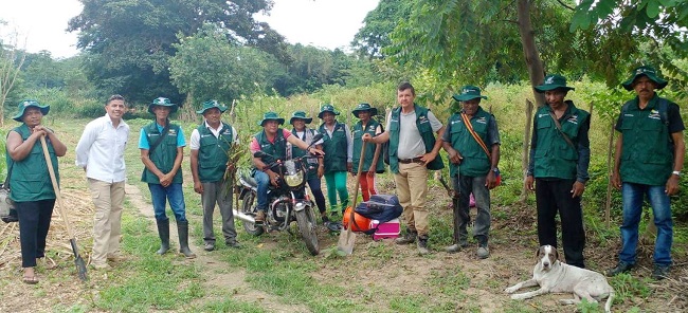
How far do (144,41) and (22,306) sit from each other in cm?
2964

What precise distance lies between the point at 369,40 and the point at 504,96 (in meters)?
19.0

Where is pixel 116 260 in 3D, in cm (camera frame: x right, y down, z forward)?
(-254, 117, 594)

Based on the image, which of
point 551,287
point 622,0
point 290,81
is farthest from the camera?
point 290,81

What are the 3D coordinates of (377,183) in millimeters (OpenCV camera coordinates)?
(664, 538, 10570)

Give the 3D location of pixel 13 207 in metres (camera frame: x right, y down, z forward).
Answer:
(-3.36, 0.52, 5.39)

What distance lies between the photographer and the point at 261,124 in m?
6.66

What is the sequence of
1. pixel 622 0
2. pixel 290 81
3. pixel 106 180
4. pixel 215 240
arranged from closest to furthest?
pixel 622 0 < pixel 106 180 < pixel 215 240 < pixel 290 81

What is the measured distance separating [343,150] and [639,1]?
4.55 metres

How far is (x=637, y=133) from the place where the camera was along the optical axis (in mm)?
4605

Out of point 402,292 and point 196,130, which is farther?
point 196,130

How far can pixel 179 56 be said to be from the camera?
88.4 ft

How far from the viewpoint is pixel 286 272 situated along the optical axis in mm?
5465

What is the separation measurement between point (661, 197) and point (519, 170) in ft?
17.4

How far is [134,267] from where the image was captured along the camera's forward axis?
574 cm

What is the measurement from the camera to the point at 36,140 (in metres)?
5.27

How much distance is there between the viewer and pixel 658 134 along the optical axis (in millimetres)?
4496

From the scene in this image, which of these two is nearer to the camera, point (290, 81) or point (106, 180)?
point (106, 180)

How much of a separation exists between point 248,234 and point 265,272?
6.12 ft

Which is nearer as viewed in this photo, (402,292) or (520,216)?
(402,292)

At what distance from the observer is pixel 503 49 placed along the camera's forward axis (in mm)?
7035

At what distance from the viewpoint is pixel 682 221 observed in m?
7.07

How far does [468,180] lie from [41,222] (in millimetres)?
4509
